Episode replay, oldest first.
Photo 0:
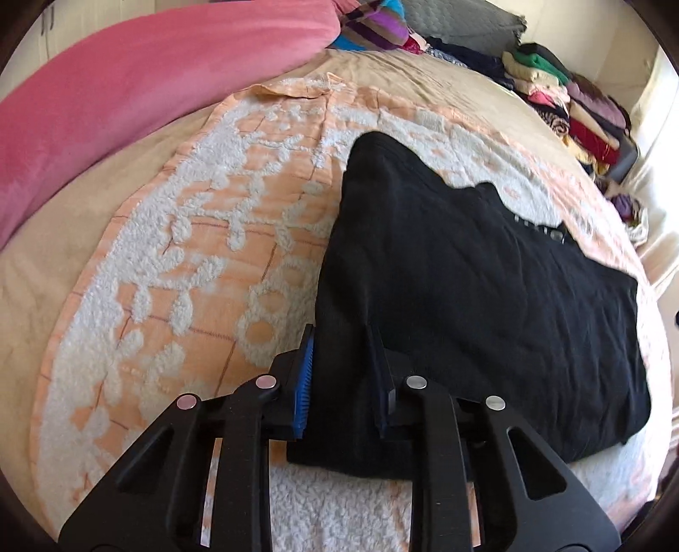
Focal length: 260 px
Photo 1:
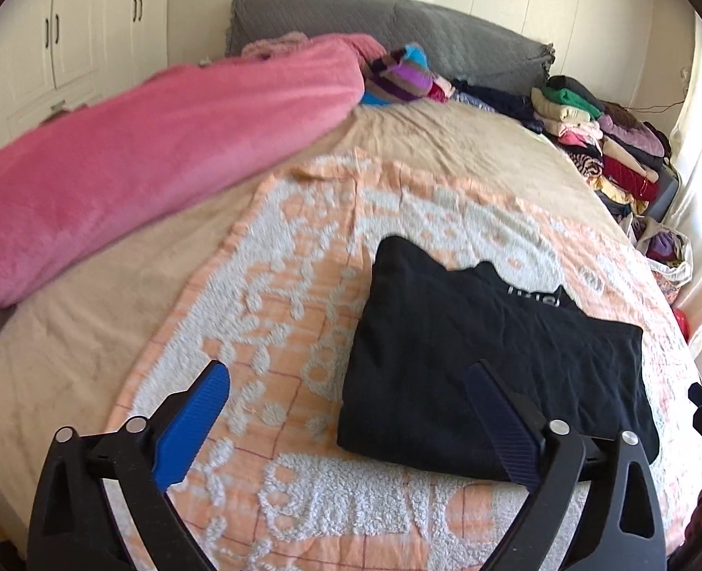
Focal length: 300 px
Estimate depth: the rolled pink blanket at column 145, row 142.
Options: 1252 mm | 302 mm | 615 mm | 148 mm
302 mm
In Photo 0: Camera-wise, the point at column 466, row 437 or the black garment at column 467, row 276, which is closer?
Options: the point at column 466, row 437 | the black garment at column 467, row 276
the point at column 466, row 437
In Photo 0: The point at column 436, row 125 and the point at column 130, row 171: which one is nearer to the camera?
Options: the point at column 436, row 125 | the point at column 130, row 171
the point at column 130, row 171
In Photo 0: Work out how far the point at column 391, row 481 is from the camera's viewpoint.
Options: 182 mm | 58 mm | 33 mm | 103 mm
103 mm
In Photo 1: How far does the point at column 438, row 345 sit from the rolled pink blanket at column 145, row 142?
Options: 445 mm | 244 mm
445 mm
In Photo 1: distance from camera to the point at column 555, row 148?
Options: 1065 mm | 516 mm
1065 mm
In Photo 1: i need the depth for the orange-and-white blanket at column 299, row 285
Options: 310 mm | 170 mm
310 mm
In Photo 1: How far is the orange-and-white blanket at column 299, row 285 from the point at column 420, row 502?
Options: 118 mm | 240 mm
240 mm
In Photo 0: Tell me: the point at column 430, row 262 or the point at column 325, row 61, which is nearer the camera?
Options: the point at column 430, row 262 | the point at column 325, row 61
the point at column 430, row 262
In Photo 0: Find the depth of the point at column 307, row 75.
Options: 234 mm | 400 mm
400 mm
